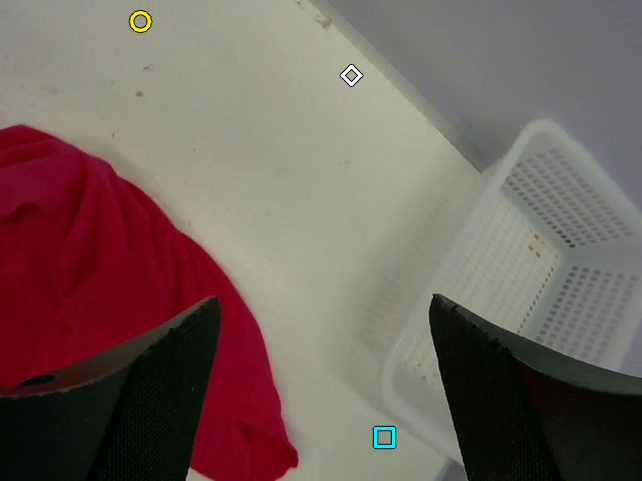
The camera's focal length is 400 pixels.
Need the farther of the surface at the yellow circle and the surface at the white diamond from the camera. The surface at the white diamond is farther.
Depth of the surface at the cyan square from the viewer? Maybe 464 millimetres.
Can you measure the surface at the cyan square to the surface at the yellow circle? Somewhere around 516 millimetres.
